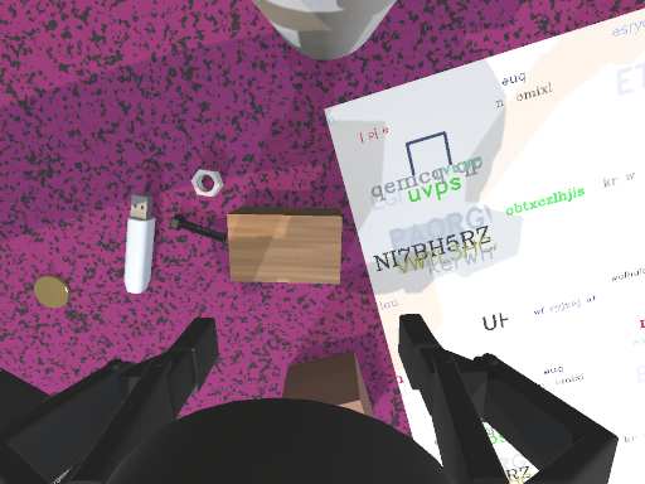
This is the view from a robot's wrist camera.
From the lens, the coin near (52, 291) is about 7.4 inches away.
The Euclidean distance from the bolt near (195, 228) to the coin near (52, 291) measures 3.8 inches.
A straight line from the plug near (139, 243) to the spot at (112, 177) would be 1.5 inches long.
The nut near (202, 188) is at a depth of 6.7 inches.
The photo places the plug near (139, 243) at a depth of 6.6 inches.
The spot at (241, 367) and the nut near (202, 188) are 4.3 inches apart.
From the lens, the bolt near (195, 228) is about 6.8 inches away.
The camera depth at the block near (285, 245) is 6.0 inches.
